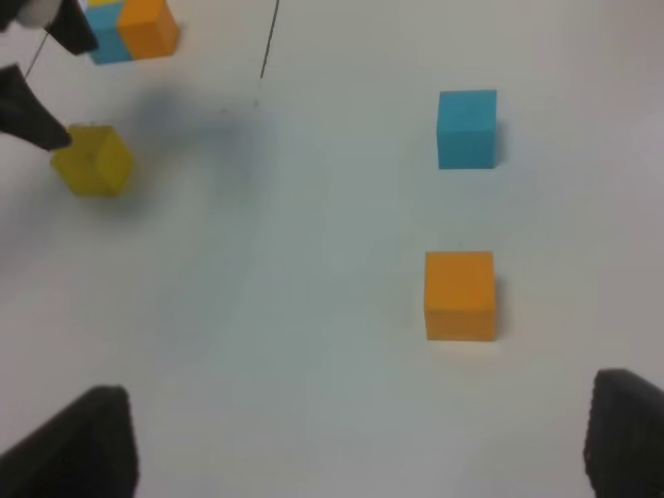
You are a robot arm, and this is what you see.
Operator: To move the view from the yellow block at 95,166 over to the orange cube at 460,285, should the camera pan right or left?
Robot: right
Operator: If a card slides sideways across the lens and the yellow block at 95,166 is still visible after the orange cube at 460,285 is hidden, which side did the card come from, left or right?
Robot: right
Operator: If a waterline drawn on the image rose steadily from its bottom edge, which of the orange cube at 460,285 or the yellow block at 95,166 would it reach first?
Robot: the orange cube
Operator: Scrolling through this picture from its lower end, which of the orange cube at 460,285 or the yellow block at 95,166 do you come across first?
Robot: the orange cube
